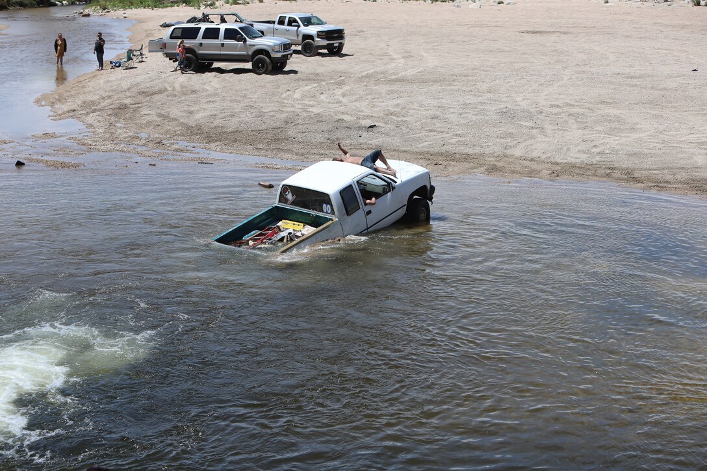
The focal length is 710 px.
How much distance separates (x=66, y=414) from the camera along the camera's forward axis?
766 centimetres

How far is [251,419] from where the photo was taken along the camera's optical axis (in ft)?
25.4

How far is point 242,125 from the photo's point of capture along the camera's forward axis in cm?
2309

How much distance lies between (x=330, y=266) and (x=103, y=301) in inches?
145

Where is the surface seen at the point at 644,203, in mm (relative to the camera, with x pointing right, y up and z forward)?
(6567, 719, 15953)

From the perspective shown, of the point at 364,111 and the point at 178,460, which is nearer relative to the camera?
the point at 178,460

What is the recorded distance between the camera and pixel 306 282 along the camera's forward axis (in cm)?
1141

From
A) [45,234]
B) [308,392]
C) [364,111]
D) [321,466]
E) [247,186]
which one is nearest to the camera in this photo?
[321,466]

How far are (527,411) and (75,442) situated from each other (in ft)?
15.9

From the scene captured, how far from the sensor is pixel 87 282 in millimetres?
11258

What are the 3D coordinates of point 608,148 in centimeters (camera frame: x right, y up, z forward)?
(704, 240, 1950)

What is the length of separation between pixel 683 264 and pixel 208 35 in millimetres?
23463

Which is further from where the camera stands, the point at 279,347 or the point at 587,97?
the point at 587,97

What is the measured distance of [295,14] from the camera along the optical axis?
35.2 m

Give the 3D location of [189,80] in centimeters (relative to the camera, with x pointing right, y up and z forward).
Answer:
(-675, 639, 2906)

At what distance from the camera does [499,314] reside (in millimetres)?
10438

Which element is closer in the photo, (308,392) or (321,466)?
(321,466)

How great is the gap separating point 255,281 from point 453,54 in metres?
22.9

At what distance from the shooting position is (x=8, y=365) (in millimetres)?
8523

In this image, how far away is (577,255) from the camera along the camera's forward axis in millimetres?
12750

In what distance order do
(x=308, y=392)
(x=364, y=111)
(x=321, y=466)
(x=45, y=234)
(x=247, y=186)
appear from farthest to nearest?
(x=364, y=111) → (x=247, y=186) → (x=45, y=234) → (x=308, y=392) → (x=321, y=466)

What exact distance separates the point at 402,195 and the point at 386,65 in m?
17.3

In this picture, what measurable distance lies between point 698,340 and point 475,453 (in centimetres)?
433
